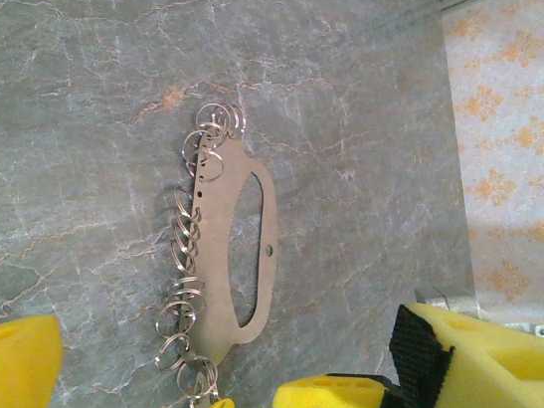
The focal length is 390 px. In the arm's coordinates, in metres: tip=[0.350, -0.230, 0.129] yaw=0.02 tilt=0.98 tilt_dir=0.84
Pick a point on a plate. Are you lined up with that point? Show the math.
Plate: pixel (224, 270)
Spot straight below the gripper: (44, 295)
Gap right in the picture ≈ 0.110 m
Gap up in the picture ≈ 0.009 m
Picture right, in the arm's axes = (cos(yaw), sin(yaw)) = (cos(0.02), sin(0.02)) = (1.000, 0.020)
Picture up, in the arm's axes = (-sin(yaw), cos(yaw)) = (-0.020, 1.000)
Move = gap right * picture right + gap up * picture up = 0.110 * (1.000, 0.020) + 0.009 * (-0.020, 1.000) = (0.110, 0.011) m
Goal = tip + move = (0.350, -0.230) + (0.110, 0.011) = (0.460, -0.219) m
Length of the move = sqrt(0.110^2 + 0.011^2) = 0.111 m
Lined up (within 0.02 m)? 0.111 >= 0.02, so no
